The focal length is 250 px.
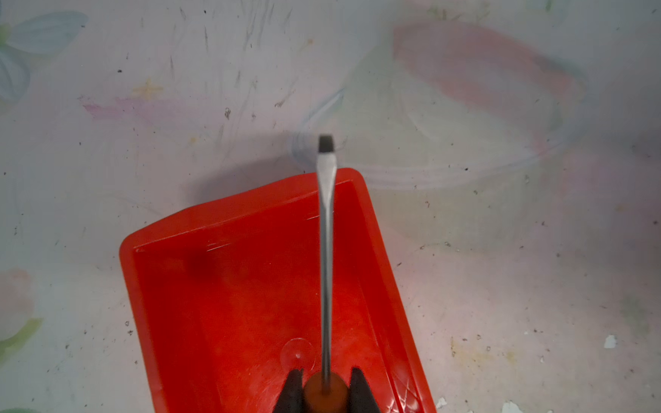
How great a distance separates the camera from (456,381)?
7.05 inches

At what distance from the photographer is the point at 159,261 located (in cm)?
14.4

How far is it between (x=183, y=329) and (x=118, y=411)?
0.263 feet

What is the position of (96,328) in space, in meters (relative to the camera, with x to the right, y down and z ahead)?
(-0.163, 0.080, 0.167)

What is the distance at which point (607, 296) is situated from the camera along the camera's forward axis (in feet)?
0.673

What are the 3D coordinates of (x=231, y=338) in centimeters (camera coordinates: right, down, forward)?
(-6.9, 8.7, 17.1)

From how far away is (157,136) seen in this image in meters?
0.200

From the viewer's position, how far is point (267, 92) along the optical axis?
21.6 centimetres

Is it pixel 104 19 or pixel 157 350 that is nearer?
pixel 157 350

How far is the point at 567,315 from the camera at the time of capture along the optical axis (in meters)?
0.198

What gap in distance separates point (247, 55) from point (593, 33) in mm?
320

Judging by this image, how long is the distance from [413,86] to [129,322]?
279 mm

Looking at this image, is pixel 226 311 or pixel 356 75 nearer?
pixel 226 311

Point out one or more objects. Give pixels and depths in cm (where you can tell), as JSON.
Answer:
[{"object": "bin", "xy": [126, 267], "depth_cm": 12.1}, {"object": "screwdriver", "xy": [325, 259]}]

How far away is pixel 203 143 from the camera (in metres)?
0.202

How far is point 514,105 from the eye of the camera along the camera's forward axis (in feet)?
0.766

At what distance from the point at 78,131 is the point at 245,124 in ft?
0.413

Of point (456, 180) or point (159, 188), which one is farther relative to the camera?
point (456, 180)
